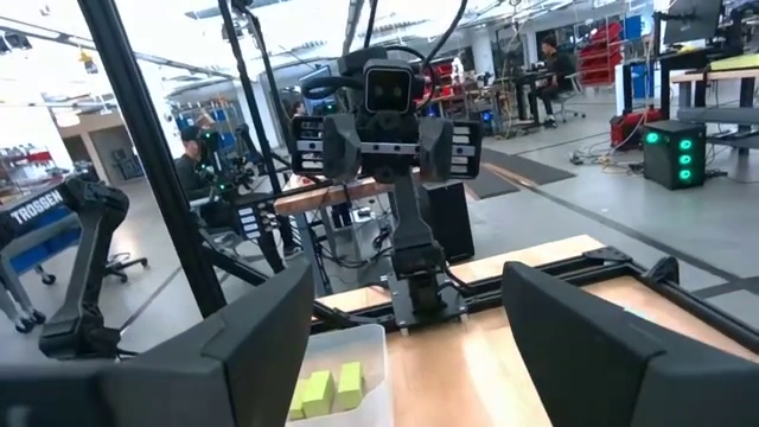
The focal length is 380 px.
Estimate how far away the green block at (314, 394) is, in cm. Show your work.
True span ≈ 4.0 cm
Opposite edges: (304, 394), (333, 394)
Apparent span = 333 - 304 = 29 px
Depth = focal length * true span / apparent span = 380 * 4.0 / 29 = 52.4 cm
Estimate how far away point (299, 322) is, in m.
0.088
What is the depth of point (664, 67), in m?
3.469
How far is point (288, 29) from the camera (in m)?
4.785
